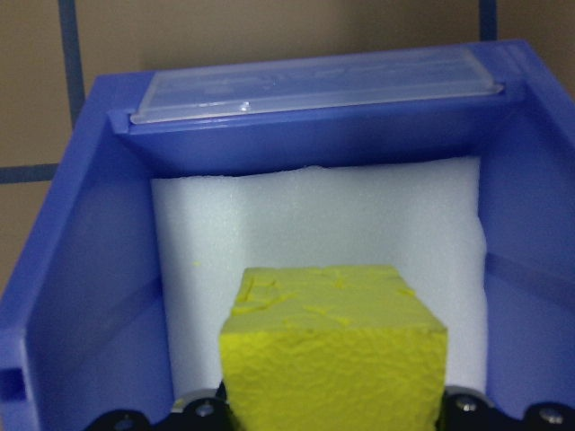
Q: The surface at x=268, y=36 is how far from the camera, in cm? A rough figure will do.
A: 24 cm
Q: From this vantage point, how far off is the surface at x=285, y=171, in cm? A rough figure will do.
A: 24 cm
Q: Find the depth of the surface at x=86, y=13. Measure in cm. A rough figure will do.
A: 25 cm
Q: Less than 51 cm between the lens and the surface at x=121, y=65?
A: yes
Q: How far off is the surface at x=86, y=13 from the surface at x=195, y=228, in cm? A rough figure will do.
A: 14 cm
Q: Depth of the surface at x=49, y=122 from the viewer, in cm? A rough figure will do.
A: 26 cm
